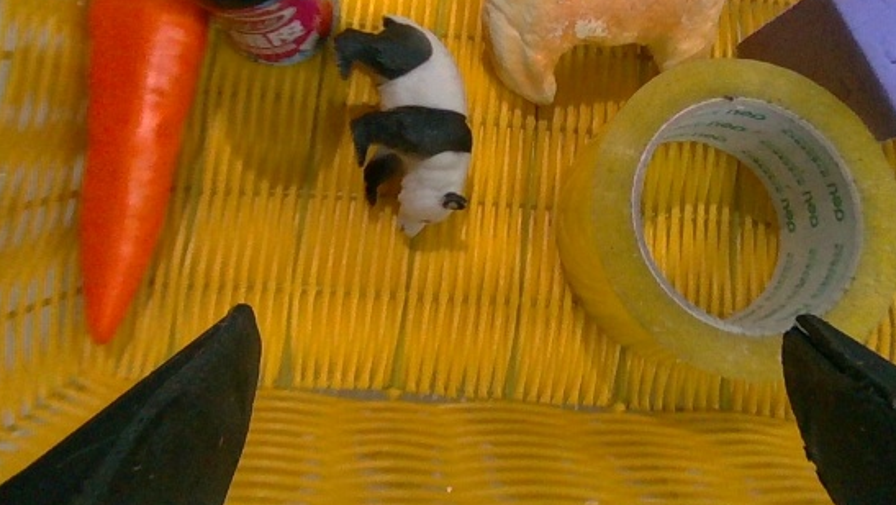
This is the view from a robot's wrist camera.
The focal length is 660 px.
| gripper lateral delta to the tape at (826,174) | 0.12 metres right |
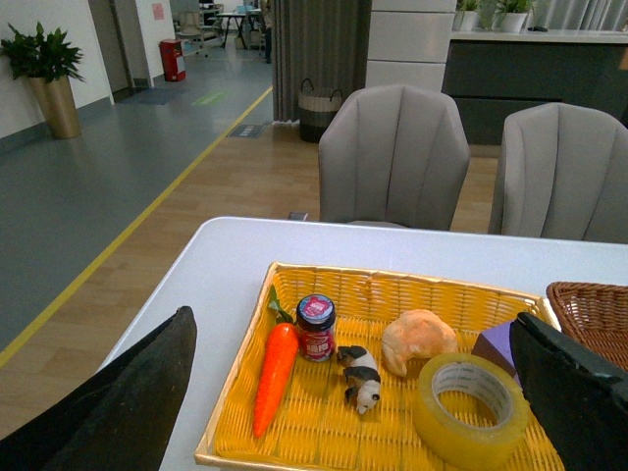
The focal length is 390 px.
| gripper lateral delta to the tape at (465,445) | 0.14 metres right |
